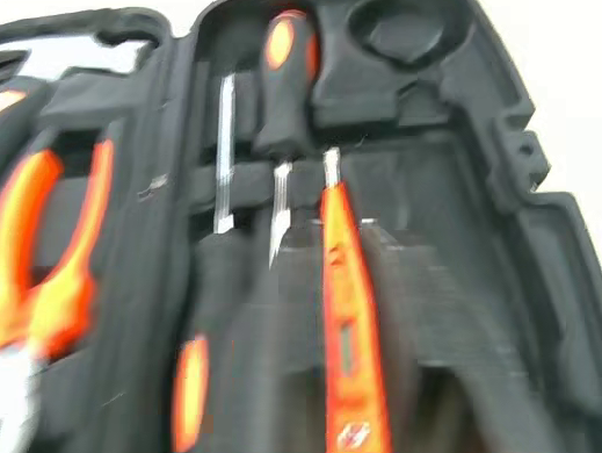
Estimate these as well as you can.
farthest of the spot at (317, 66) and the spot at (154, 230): spot at (317, 66)
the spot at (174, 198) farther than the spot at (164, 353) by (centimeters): 3
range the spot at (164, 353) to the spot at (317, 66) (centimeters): 14
